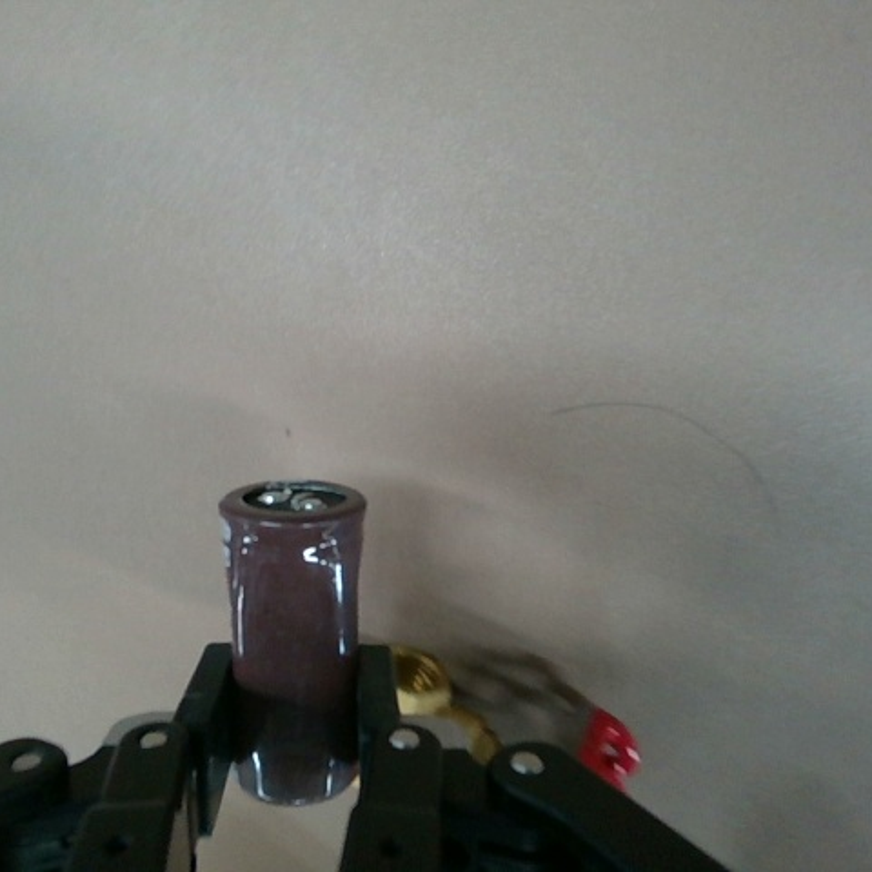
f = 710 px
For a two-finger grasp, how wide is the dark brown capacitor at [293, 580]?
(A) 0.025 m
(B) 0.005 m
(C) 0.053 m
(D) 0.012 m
A
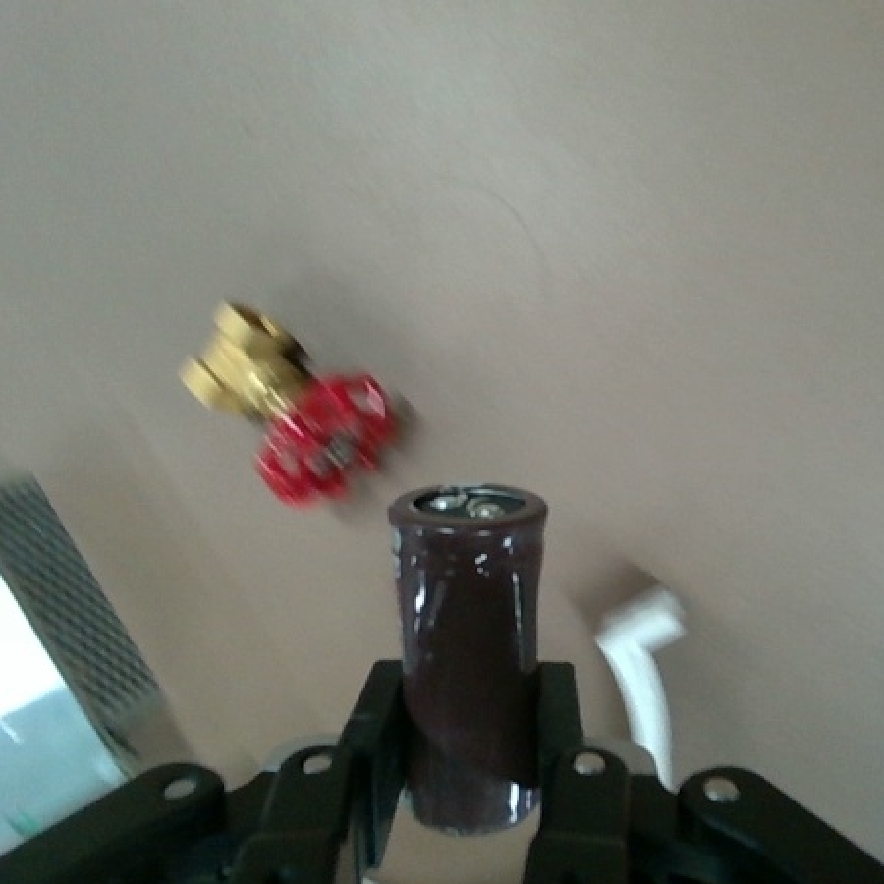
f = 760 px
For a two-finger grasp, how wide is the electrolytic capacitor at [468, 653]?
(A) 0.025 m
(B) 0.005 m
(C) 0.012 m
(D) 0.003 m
A
